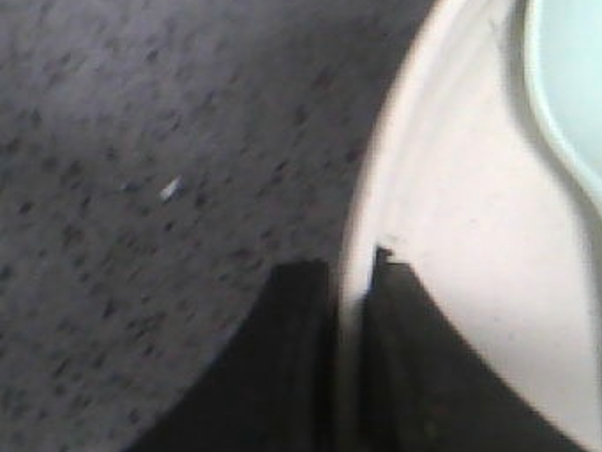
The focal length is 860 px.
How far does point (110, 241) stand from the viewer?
0.176 m

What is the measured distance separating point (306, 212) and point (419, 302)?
86mm

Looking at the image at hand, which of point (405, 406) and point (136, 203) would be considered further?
point (136, 203)

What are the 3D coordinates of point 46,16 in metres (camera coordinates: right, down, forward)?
(-0.050, -0.041, 0.170)

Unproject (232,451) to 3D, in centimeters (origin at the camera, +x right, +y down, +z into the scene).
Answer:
(-0.6, 1.9, 7.6)

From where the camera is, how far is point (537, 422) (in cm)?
8.1

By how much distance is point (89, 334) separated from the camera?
0.174 meters

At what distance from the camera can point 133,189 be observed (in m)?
0.178

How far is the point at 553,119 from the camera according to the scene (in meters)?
0.154

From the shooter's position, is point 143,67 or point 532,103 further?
point 143,67

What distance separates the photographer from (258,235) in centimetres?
18.9

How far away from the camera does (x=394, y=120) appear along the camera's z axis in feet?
0.419

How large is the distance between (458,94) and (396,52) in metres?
0.059

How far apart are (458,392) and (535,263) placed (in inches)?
3.09

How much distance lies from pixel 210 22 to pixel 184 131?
0.081 feet

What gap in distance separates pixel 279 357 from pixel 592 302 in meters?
0.092

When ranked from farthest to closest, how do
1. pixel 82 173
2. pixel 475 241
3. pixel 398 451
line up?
1. pixel 82 173
2. pixel 475 241
3. pixel 398 451

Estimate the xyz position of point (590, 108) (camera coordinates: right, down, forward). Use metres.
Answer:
(0.054, -0.022, 0.158)

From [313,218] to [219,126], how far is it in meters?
0.030

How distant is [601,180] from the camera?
159 mm

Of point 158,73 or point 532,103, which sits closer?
point 532,103

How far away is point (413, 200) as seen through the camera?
0.146 meters

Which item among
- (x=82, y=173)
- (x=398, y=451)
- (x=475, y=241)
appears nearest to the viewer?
(x=398, y=451)
